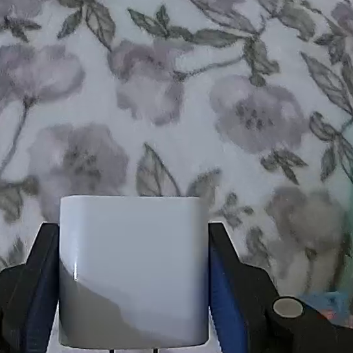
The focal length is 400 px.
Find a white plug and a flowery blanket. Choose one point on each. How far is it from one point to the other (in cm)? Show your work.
White plug: at (132, 280), depth ≈ 9.7 cm
Flowery blanket: at (1, 50), depth ≈ 26.9 cm
Offset in the image plane ≈ 13.2 cm
Depth offset = 26.9 − 9.7 = 17.2 cm
Total distance = √(offset in the image plane² + depth offset²) = √(13.2² + 17.2²) = 21.7 cm
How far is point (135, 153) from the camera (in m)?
0.25
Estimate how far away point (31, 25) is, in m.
0.28
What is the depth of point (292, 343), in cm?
6.3
